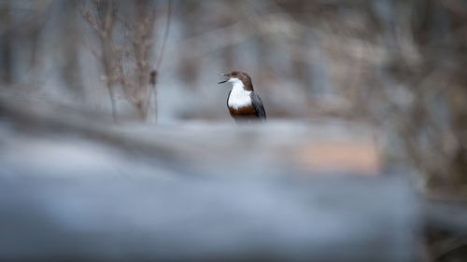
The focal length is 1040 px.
camera range to the spot at pixel (104,136) ... 2.00 m
distance from camera to the white-throated dipper at (243,98) ... 2.08 m
the spot at pixel (110,217) depth ... 1.89 m
